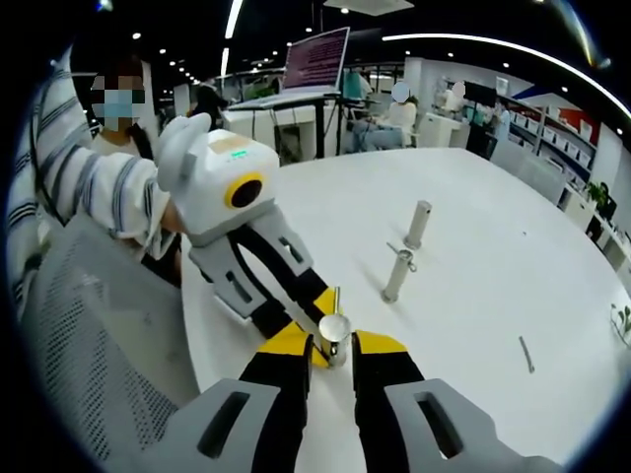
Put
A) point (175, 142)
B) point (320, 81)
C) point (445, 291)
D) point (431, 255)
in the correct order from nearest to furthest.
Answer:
1. point (175, 142)
2. point (445, 291)
3. point (431, 255)
4. point (320, 81)

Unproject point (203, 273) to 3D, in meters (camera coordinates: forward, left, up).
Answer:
(0.127, 0.085, -0.023)

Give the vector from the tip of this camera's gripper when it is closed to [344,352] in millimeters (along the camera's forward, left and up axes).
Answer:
(6, -9, -16)

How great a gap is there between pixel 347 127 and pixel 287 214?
202.1 centimetres

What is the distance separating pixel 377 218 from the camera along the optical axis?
1.048 feet

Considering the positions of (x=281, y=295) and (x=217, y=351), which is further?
(x=281, y=295)

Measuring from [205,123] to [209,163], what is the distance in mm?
40

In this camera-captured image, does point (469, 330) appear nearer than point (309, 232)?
Yes

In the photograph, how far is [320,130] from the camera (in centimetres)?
75.9

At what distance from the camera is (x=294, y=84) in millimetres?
617

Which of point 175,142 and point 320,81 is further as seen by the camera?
point 320,81

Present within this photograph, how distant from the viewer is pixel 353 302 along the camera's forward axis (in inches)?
8.06

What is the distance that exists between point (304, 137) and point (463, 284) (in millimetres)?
2238

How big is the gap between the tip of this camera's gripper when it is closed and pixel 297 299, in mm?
48

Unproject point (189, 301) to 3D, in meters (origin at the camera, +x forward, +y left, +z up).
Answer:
(0.195, 0.155, -0.068)

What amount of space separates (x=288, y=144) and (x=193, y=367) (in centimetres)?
249.9

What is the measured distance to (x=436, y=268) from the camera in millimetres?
238

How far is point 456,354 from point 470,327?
38 millimetres

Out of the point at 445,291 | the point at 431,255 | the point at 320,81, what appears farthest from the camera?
the point at 320,81

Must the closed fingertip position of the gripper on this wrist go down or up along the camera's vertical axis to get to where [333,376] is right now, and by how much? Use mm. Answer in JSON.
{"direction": "down", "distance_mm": 50}

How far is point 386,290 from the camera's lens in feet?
0.651

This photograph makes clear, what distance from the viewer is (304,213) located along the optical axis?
12.85 inches

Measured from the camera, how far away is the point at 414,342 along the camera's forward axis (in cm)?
16.8

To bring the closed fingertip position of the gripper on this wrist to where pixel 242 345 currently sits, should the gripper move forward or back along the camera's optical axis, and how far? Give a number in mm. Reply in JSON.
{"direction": "forward", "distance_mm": 39}

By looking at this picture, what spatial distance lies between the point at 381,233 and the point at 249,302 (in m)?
0.213

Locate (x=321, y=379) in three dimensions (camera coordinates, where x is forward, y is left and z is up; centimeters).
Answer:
(14.4, 0.3, -11.4)

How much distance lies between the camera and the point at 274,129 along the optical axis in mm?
1669
